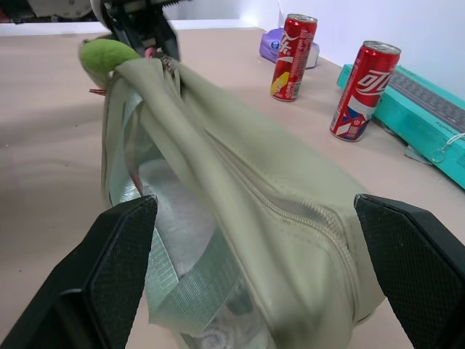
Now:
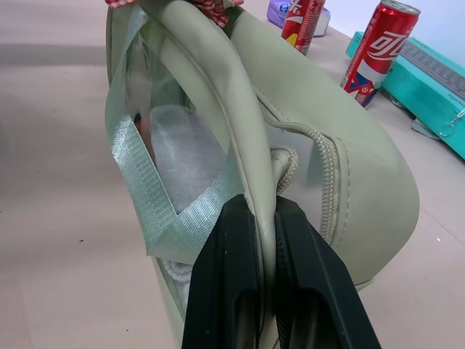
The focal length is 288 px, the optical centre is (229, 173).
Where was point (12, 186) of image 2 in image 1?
[32, 244]
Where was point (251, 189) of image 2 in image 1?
[251, 275]
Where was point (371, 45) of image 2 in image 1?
[358, 82]
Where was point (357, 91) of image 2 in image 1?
[349, 124]
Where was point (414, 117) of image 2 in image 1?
[406, 144]
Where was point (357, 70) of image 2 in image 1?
[348, 104]
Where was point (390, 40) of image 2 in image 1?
[376, 77]
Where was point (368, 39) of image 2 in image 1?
[355, 77]
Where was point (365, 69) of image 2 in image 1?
[355, 104]
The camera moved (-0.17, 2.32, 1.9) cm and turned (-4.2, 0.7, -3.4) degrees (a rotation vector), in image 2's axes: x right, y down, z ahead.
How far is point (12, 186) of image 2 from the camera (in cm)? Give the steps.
Match in image 1: (32, 244)
Lens distortion: small
With the camera's turn undone = (32, 244) rotated by (4.2, -0.7, 3.4) degrees = (26, 211)
Shift in y = 211 - 186 = 25 px
Pixels from centre = 211 - 173 = 38 px
Depth = (focal length * move down - pixels from centre * move ahead) / shift = (288 * 2.32 - 38 * 1.9) / 25 = (668.16 - 72.2) / 25 = 595.96 / 25 = 23.8 cm
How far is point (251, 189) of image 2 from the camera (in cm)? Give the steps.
Match in image 1: (251, 275)
Lens distortion: small
With the camera's turn undone = (251, 275) rotated by (4.2, -0.7, 3.4) degrees = (242, 253)
Shift in y = 253 - 189 = 64 px
Pixels from centre = 253 - 173 = 80 px
Depth = (focal length * move down - pixels from centre * move ahead) / shift = (288 * 2.32 - 80 * 1.9) / 64 = (668.16 - 152) / 64 = 516.16 / 64 = 8.1 cm
